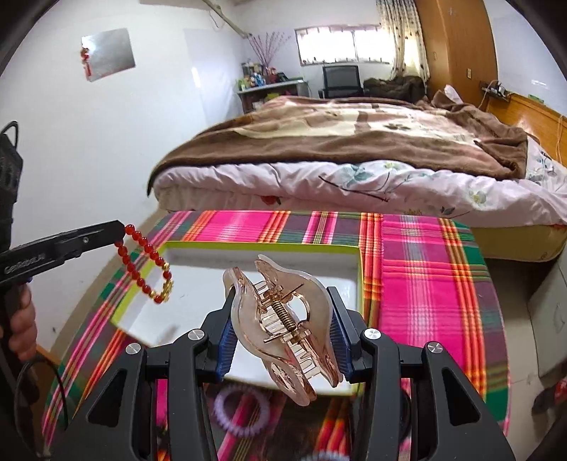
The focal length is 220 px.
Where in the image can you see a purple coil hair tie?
(241, 411)

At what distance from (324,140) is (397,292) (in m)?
0.671

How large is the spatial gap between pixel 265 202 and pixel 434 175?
50.2 centimetres

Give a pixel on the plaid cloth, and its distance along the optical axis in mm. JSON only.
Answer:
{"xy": [425, 269], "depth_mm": 221}

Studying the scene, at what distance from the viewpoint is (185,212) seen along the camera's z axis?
421mm

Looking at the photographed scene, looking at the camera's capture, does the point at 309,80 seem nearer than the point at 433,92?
No

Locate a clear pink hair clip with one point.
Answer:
[279, 326]

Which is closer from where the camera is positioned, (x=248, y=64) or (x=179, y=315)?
(x=179, y=315)

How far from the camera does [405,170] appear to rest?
19.49 inches

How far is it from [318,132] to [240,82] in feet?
6.519

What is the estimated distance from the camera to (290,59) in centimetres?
201.2

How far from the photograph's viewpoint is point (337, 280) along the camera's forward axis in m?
0.236

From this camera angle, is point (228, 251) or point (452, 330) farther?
point (228, 251)

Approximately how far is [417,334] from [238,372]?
177mm

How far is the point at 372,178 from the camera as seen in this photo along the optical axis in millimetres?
510

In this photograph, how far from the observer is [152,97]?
3.781 feet

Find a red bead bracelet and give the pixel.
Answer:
[147, 264]

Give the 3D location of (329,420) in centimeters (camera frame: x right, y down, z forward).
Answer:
(3.9, 15.0, 13.0)

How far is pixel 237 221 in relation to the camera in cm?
36.0

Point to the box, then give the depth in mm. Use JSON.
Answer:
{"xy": [360, 279], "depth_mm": 206}

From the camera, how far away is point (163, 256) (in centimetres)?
30.1

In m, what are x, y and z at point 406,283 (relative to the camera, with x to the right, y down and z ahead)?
(0.141, 0.051, 0.214)
